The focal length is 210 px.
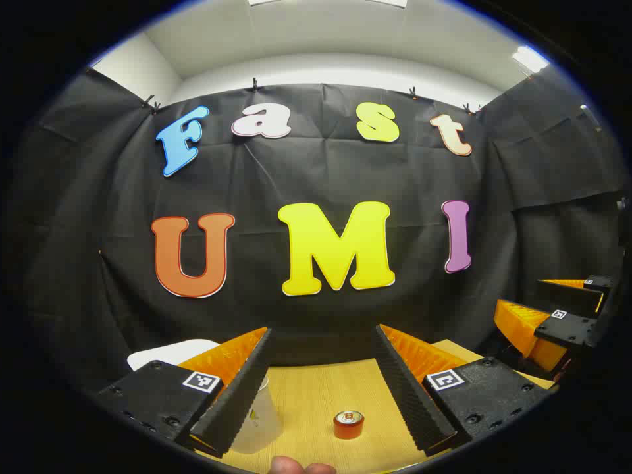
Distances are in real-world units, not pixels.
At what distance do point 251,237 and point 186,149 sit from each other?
46.6 centimetres

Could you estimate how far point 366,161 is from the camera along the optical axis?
0.64 m

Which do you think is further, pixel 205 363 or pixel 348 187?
pixel 348 187

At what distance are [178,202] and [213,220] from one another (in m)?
0.17

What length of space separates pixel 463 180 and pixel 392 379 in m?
0.83

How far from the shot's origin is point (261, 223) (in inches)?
23.74

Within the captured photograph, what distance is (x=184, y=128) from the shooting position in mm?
616

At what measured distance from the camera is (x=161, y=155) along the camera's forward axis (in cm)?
60.4

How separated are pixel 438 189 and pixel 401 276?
369 millimetres

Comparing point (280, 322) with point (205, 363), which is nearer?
point (205, 363)

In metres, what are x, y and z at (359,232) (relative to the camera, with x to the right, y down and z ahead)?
(0.128, -0.015, 0.616)

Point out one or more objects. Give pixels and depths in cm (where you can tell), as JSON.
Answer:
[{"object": "white garbage bin", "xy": [170, 351]}, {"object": "red pop can", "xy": [348, 425]}, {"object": "wooden table", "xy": [315, 395], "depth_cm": 45.3}]

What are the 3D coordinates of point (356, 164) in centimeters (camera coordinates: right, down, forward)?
(12.9, -27.1, 64.1)

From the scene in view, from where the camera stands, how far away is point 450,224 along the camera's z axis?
625 millimetres

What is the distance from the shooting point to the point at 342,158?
2.102ft

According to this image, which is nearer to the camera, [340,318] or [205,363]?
[205,363]

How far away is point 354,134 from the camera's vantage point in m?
0.65

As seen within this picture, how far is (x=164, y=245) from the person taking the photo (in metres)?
0.56
